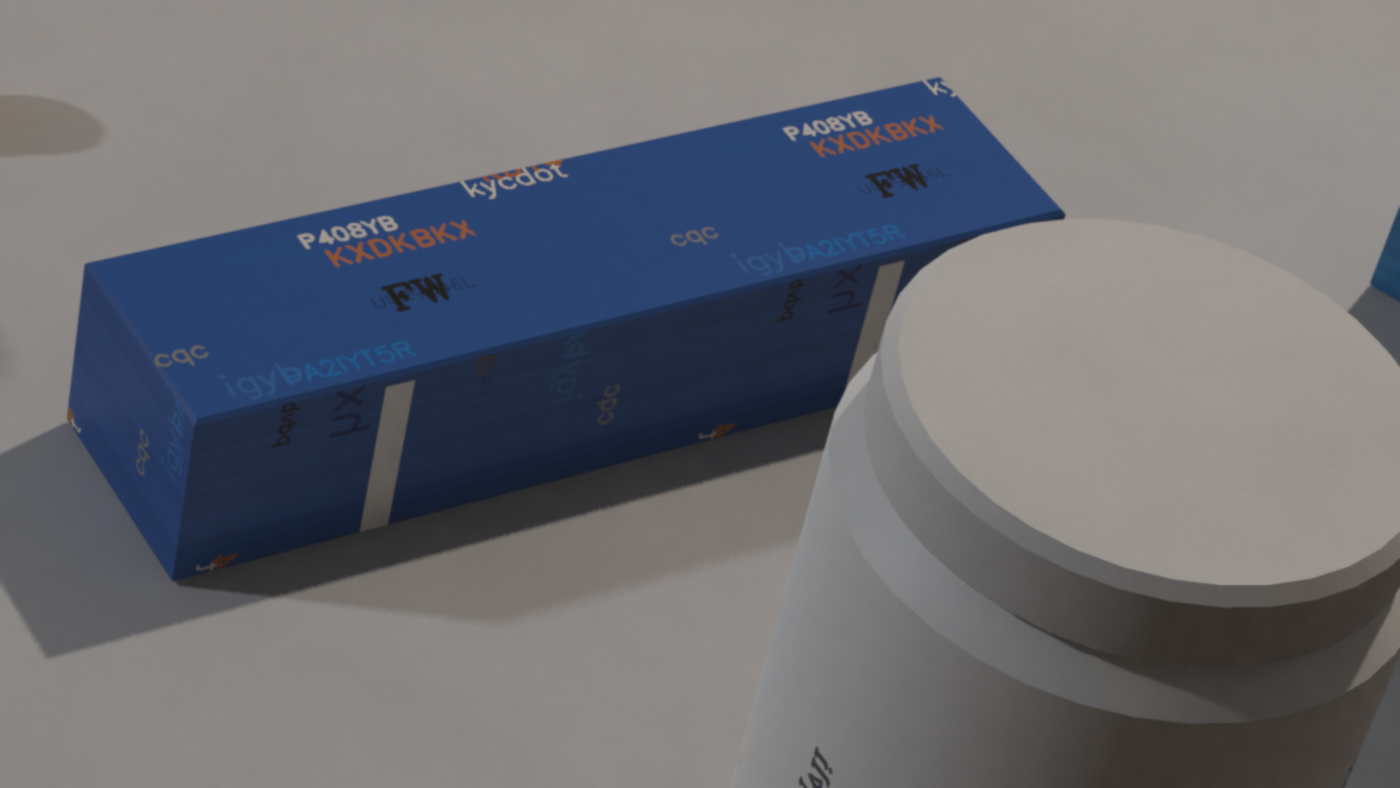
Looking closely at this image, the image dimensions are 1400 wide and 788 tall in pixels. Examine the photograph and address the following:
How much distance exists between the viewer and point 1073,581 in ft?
1.702

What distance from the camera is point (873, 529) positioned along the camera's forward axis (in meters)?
0.541

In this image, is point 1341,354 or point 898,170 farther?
point 898,170

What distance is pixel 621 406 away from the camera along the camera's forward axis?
728 millimetres

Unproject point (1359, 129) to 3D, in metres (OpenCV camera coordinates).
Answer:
(0.141, -0.057, 0.865)

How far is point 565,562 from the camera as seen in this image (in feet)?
2.356

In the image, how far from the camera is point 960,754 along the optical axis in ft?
1.769

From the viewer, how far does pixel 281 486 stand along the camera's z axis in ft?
2.275

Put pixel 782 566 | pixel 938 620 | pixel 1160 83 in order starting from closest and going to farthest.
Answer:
pixel 938 620, pixel 782 566, pixel 1160 83

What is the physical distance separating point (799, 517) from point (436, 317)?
8.2 centimetres

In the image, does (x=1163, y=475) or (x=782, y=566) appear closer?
(x=1163, y=475)

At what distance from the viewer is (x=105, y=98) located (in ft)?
2.600

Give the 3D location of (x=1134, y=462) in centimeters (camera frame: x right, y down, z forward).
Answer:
(5.7, 0.9, 53.3)

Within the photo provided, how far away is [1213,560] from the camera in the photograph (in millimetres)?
522

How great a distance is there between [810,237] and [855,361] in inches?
1.17

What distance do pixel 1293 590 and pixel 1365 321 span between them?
0.990ft

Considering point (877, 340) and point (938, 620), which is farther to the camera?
point (877, 340)

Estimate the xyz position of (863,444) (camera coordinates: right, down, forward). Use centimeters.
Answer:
(2.2, 0.7, 55.1)

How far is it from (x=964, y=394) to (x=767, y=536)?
0.653ft

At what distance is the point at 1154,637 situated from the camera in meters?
0.521

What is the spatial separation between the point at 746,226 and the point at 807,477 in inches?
1.90

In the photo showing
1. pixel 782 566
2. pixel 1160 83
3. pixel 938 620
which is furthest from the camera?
pixel 1160 83

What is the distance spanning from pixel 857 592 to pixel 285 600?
18.1 centimetres
